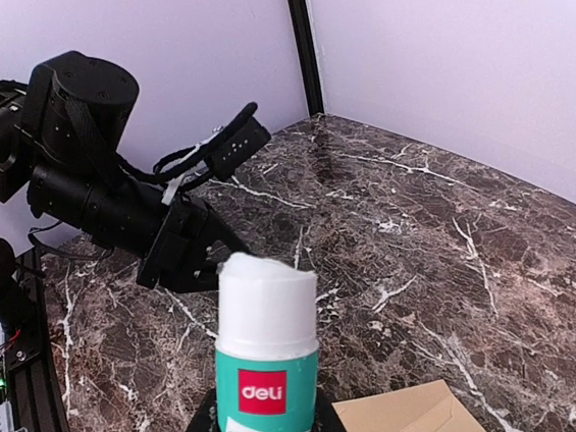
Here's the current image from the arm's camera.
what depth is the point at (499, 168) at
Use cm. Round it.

roughly 54 centimeters

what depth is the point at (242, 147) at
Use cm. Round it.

roughly 26 centimeters

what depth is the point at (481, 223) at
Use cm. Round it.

roughly 43 centimeters

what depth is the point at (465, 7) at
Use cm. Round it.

roughly 45 centimeters

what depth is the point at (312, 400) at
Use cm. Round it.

roughly 7 centimeters

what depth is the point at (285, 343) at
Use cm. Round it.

roughly 7 centimeters

